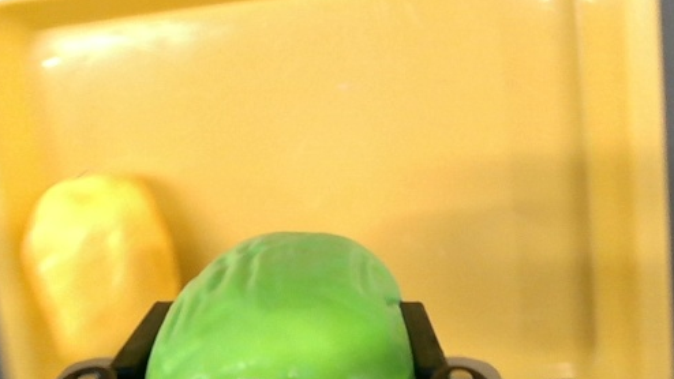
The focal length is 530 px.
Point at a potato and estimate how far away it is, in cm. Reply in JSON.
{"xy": [98, 255], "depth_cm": 25.0}
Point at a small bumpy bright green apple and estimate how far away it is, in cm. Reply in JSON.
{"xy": [273, 368], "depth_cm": 10.9}
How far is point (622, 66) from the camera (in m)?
0.245
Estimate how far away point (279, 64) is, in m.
0.279
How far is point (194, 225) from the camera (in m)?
0.292
